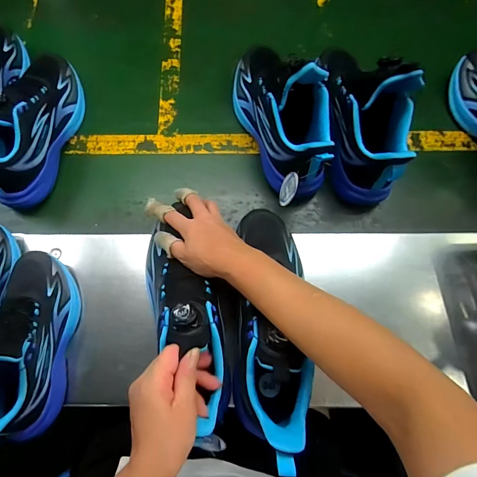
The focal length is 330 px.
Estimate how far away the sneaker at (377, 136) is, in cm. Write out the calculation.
Edge pixels: (348, 52), (348, 204)
Real span parallel to the image plane ≈ 22.9 cm
Span in the image = 204 - 52 = 152 px
Distance from the camera = focal length * real span / span in the image = 330 * 22.9 / 152 = 49.7 cm
